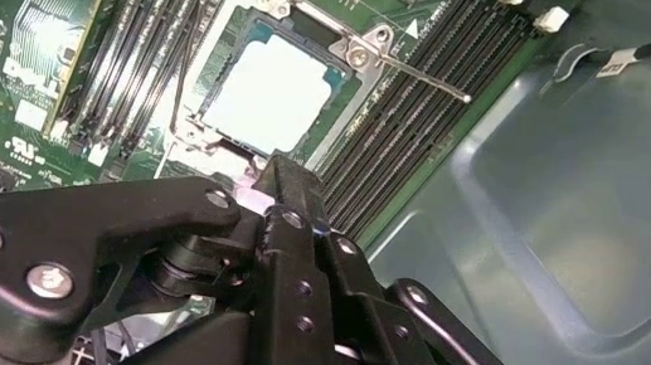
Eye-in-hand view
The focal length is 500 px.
**After rotating the image 180 degrees, does the cpu appear to the left of the thin lever?**
No.

**When the cpu is spotted before the thin lever during a straight side-to-side glance across the photo, toward which side, right or left, is the glance moving?**
Right.

